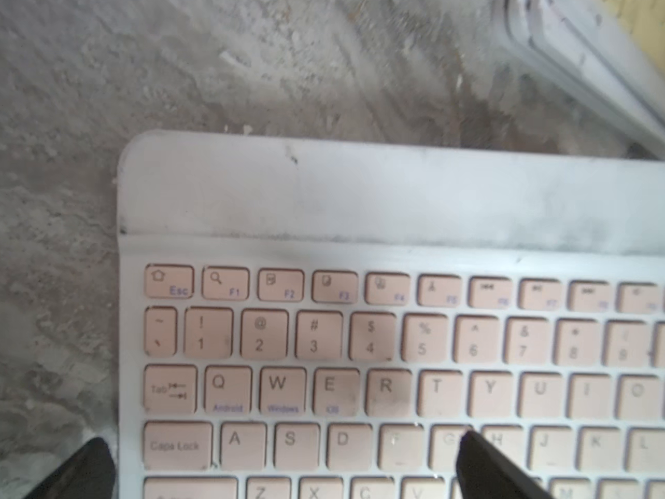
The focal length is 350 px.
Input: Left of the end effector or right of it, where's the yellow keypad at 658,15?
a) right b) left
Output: a
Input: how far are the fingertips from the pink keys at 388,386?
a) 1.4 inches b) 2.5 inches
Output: a
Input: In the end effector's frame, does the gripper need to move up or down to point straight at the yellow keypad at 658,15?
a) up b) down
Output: a
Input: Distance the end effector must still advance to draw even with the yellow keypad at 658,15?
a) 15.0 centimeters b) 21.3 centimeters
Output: a
